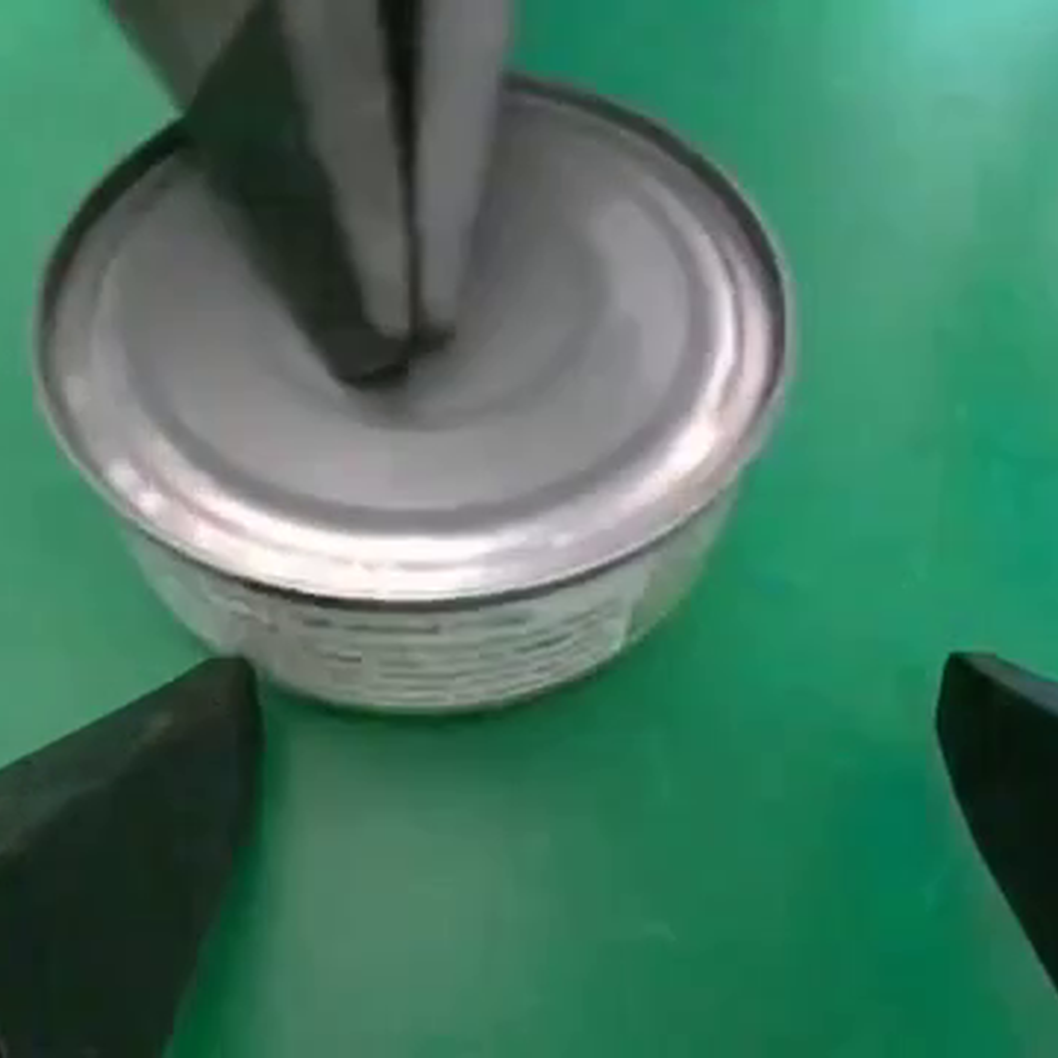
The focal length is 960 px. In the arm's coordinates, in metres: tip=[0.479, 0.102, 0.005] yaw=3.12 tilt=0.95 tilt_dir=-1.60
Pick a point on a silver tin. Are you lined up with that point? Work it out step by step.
Silver tin: pixel (427, 539)
Going straight down, the gripper lands at: (600, 693)
Error right in the image ≈ -0.019 m
Error up in the image ≈ 0.006 m
Image right, in the arm's axes = (cos(yaw), sin(yaw)) = (cos(3.12), sin(3.12)) = (-1.000, 0.022)
Image up, in the arm's axes = (-sin(yaw), cos(yaw)) = (-0.022, -1.000)
Move = error right × image right + error up × image up = -0.019 × (-1.000, 0.022) + 0.006 × (-0.022, -1.000) = (0.019, -0.006) m
New position = tip + move = (0.479, 0.102) + (0.019, -0.006) = (0.498, 0.096) m
Distance to move = √(0.019² + (-0.006)²) = 0.01992 m
Lined up (within 0.02 m)? 0.01992 < 0.02, so yes
